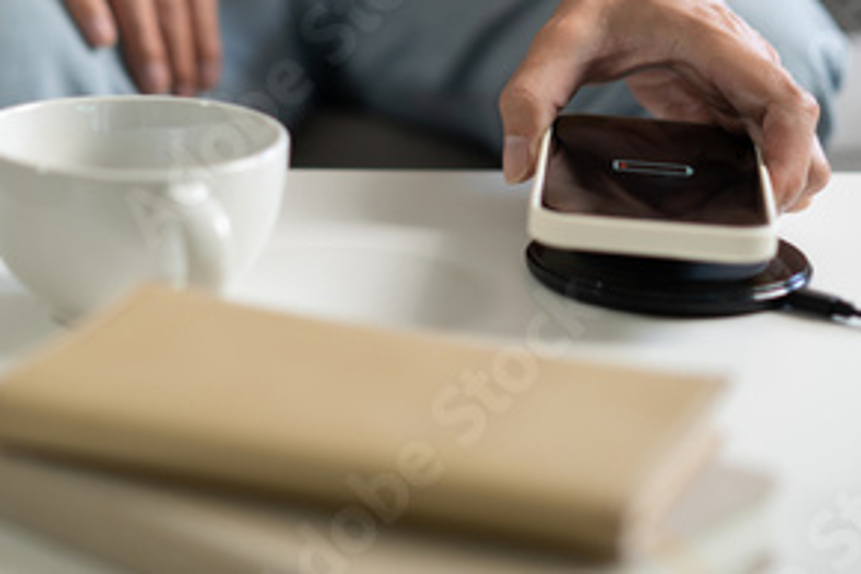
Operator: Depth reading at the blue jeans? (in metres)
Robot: 1.237 m
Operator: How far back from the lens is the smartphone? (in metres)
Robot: 0.801 m
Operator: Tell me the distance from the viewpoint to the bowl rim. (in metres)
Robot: 0.793 m
